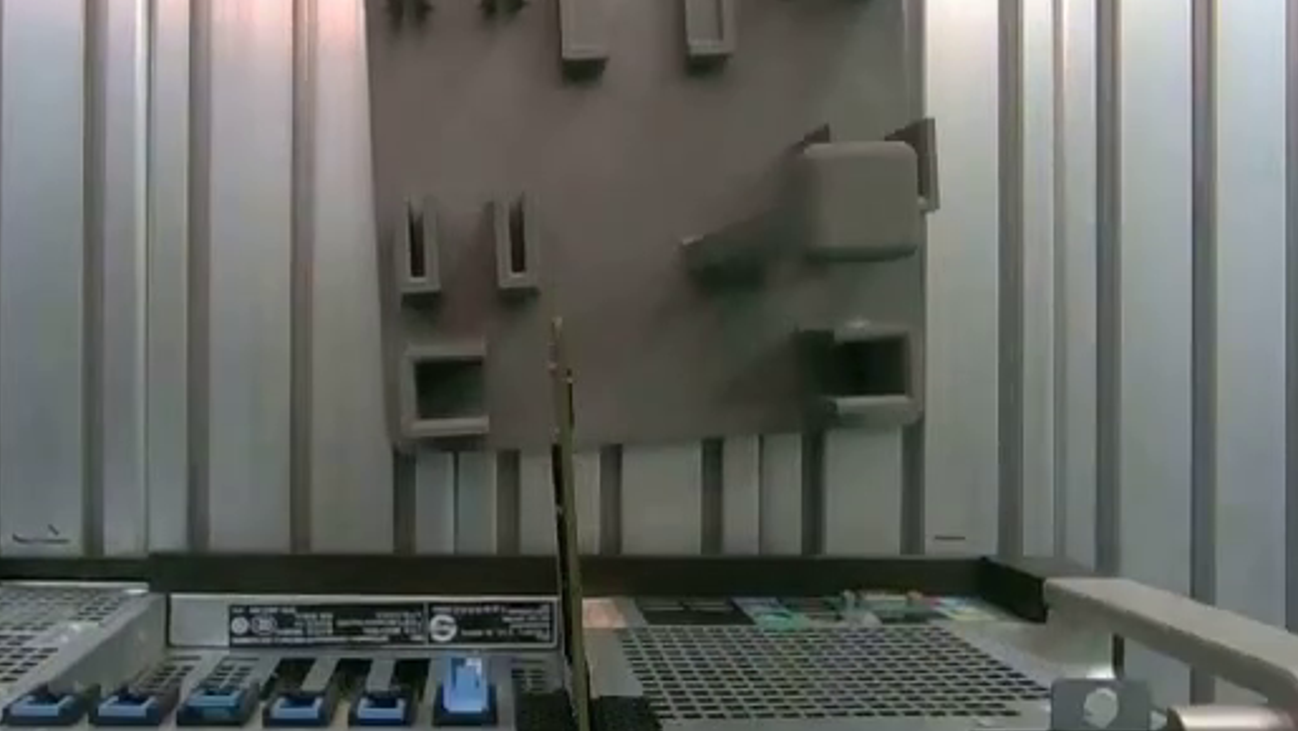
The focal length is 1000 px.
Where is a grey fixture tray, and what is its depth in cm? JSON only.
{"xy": [649, 129], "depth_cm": 38.0}
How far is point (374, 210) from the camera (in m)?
0.38
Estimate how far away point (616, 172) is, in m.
0.38
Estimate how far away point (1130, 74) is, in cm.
39.5
